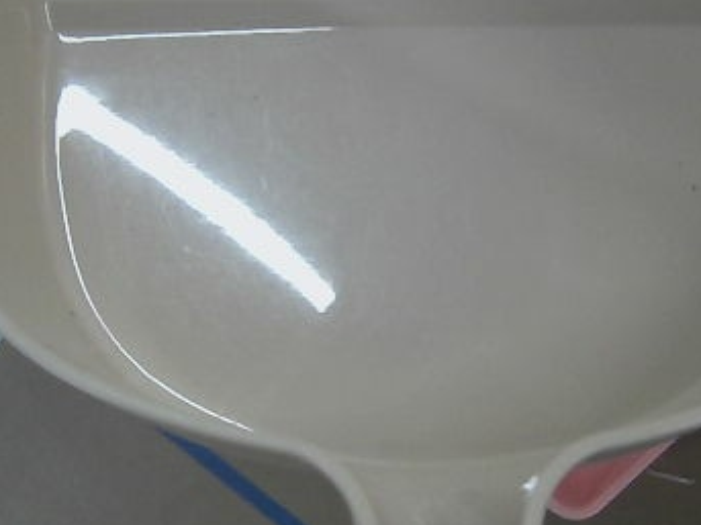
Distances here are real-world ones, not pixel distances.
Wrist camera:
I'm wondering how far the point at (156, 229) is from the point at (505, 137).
Between the point at (505, 137) and the point at (156, 229), the distance is 0.086 meters.
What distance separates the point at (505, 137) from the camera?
Seen from the camera, the point at (505, 137) lies at a depth of 0.230 meters.
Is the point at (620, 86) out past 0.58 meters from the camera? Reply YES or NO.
NO
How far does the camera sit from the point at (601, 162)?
Along the camera's viewing axis, the point at (601, 162) is 0.228 meters out.
